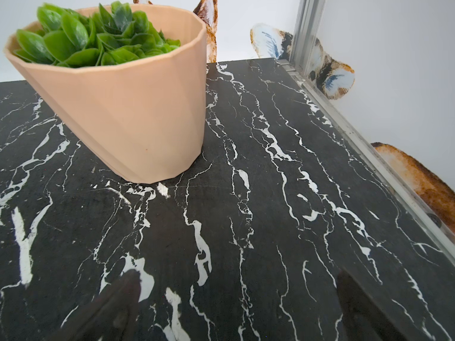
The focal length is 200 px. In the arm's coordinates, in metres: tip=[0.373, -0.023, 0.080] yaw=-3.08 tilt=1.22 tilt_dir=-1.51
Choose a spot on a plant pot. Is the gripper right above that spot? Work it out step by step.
Plant pot: pixel (131, 107)
Where the gripper would land: (238, 309)
Gap right in the picture ≈ -0.074 m
Gap up in the picture ≈ 0.088 m
Picture right, in the arm's axes = (cos(yaw), sin(yaw)) = (cos(-3.08), sin(-3.08)) = (-0.998, -0.062)
Picture up, in the arm's axes = (-sin(yaw), cos(yaw)) = (0.062, -0.998)
Move = gap right * picture right + gap up * picture up = -0.074 * (-0.998, -0.062) + 0.088 * (0.062, -0.998) = (0.079, -0.083) m
New position = tip + move = (0.373, -0.023) + (0.079, -0.083) = (0.452, -0.106) m
Length of the move = sqrt(0.079^2 + (-0.083)^2) = 0.115 m
Lined up (within 0.02 m)? 0.115 >= 0.02, so no
